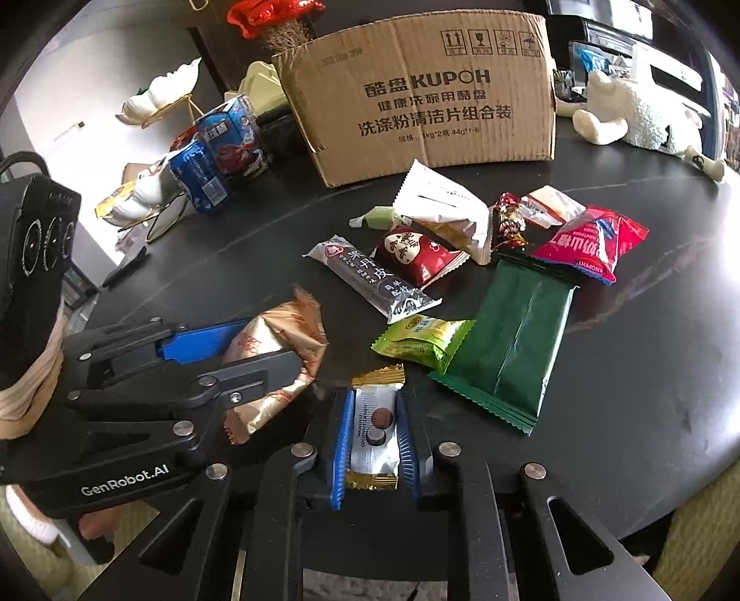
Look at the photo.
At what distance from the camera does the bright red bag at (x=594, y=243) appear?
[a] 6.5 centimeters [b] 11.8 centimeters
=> b
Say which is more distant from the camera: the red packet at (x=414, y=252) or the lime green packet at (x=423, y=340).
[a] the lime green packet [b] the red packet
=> b
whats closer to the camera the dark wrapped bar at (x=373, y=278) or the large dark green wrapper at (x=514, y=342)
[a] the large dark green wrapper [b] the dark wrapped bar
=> a
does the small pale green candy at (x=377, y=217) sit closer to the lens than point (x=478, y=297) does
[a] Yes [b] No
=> b
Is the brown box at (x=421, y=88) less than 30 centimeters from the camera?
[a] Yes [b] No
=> a
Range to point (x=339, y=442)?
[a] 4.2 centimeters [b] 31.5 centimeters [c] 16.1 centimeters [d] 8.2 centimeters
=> d
